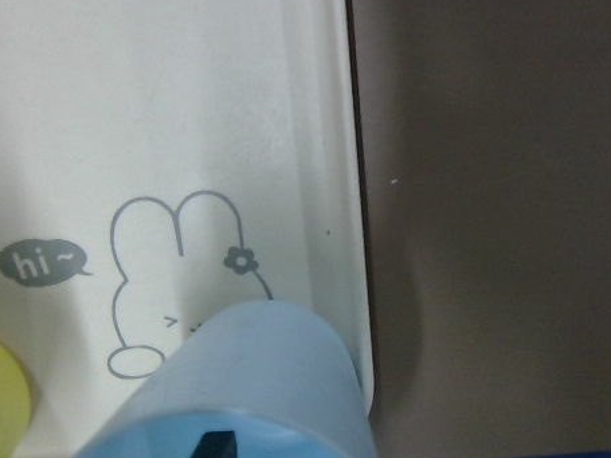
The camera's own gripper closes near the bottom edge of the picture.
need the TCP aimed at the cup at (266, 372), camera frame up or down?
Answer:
up
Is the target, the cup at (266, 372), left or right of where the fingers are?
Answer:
left
